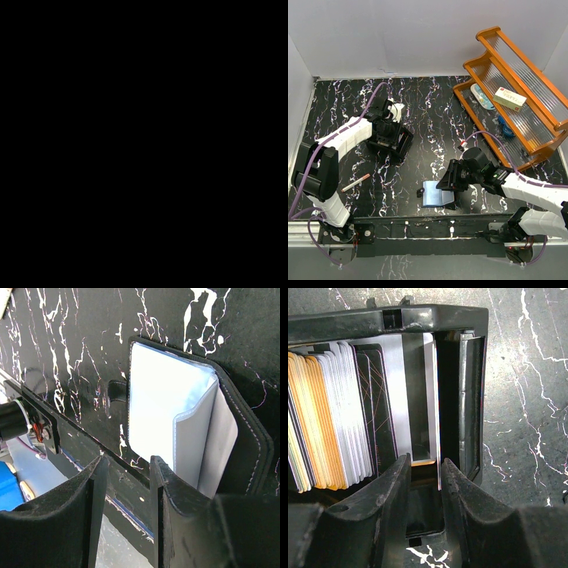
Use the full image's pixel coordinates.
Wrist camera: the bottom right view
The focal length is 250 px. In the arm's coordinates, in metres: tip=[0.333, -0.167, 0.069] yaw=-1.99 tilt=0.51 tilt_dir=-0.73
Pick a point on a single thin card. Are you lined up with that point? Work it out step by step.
Single thin card: at (437, 405)
Where the gripper would land: (420, 450)
Error right in the picture ≈ 0.009 m
Error up in the picture ≈ 0.030 m
Picture right, in the arm's axes = (cos(yaw), sin(yaw)) = (cos(-1.99), sin(-1.99)) = (-0.407, -0.913)
Picture up, in the arm's axes = (-sin(yaw), cos(yaw)) = (0.913, -0.407)
Move = error right × picture right + error up × picture up = 0.009 × (-0.407, -0.913) + 0.030 × (0.913, -0.407) = (0.024, -0.020) m
Goal = tip + move = (0.333, -0.167) + (0.024, -0.020) = (0.357, -0.187) m
Length of the move = √(0.024² + (-0.020)²) = 0.031 m
Lined up (within 0.02 m)? 0.031 ≥ 0.02, so no
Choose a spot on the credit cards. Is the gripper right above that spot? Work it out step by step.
Credit cards: at (322, 416)
Where the gripper would land: (420, 450)
Error right in the picture ≈ -0.057 m
Error up in the picture ≈ 0.026 m
Picture right, in the arm's axes = (cos(yaw), sin(yaw)) = (cos(-1.99), sin(-1.99)) = (-0.407, -0.913)
Picture up, in the arm's axes = (-sin(yaw), cos(yaw)) = (0.913, -0.407)
Move = error right × picture right + error up × picture up = -0.057 × (-0.407, -0.913) + 0.026 × (0.913, -0.407) = (0.047, 0.041) m
Goal = tip + move = (0.333, -0.167) + (0.047, 0.041) = (0.380, -0.126) m
Length of the move = √(0.047² + 0.041²) = 0.062 m
Lined up (within 0.02 m)? 0.062 ≥ 0.02, so no
